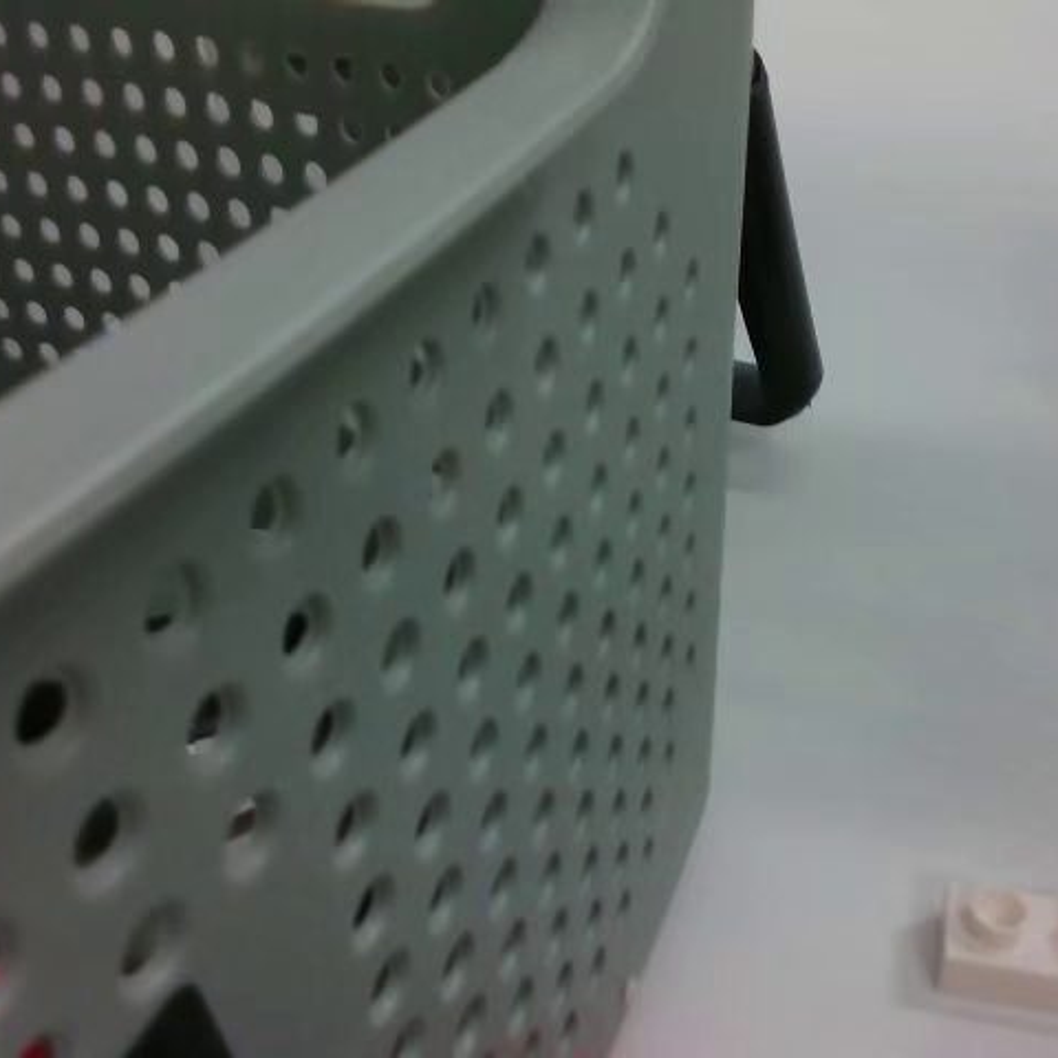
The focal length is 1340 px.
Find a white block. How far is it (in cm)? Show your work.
Position in the image: (1041, 955)
Opposite edges: (1038, 1009), (1057, 899)
Size in the image = √((1057 - 1038)² + (1009 - 899)²) = 112 px
Real size ≈ 1.8 cm
Depth = focal length · real size / size in the image = 1340 · 1.8 / 112 = 21.5 cm
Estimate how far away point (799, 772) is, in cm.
25.5
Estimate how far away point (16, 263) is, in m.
0.293
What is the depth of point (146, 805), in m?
0.083
